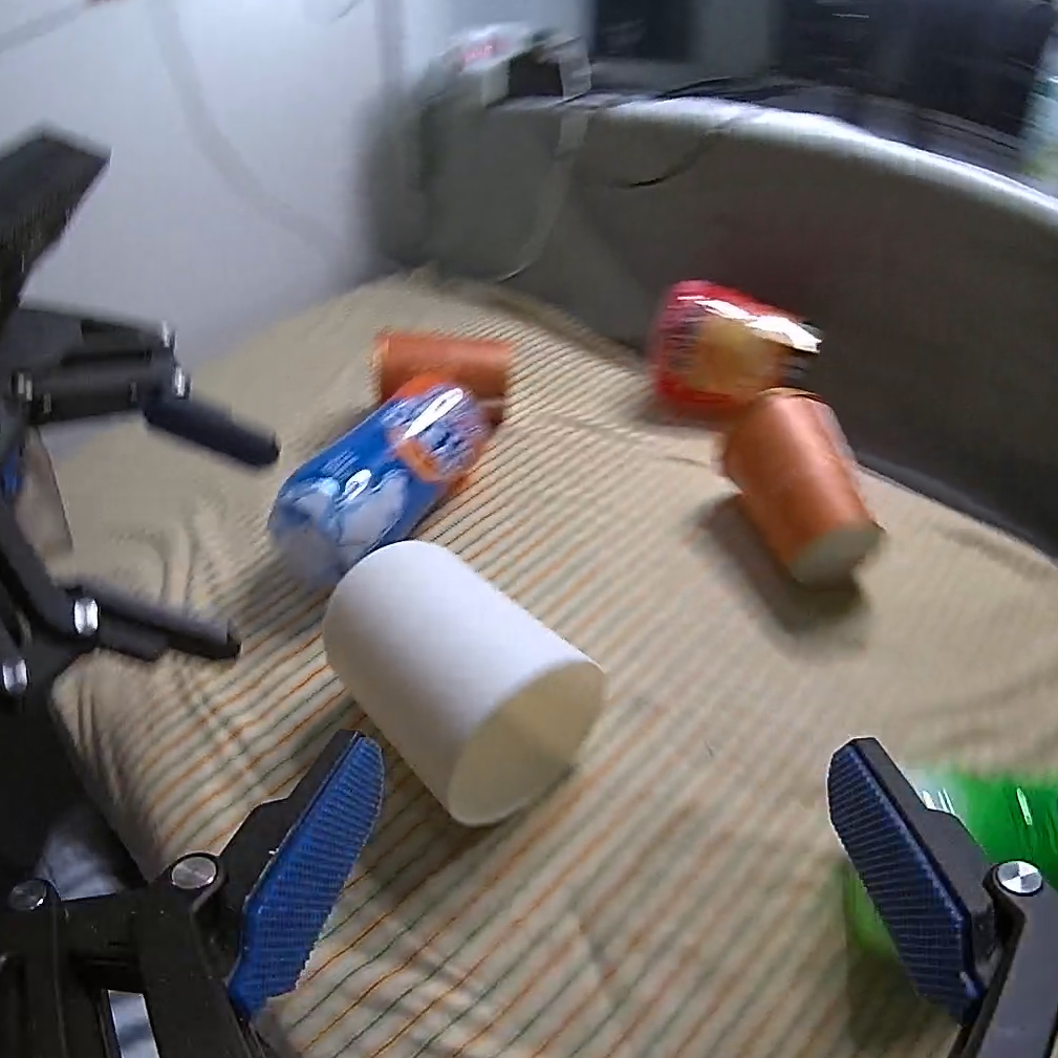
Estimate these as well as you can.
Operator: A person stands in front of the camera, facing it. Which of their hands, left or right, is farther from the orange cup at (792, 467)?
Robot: right
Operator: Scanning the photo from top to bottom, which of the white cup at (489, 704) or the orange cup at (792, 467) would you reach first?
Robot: the orange cup
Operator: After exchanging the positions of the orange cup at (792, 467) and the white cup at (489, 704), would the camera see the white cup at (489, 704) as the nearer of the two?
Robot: no
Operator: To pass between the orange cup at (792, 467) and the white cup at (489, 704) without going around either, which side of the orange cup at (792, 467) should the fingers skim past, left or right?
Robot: left
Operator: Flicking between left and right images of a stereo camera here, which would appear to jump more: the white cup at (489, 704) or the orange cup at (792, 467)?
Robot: the white cup
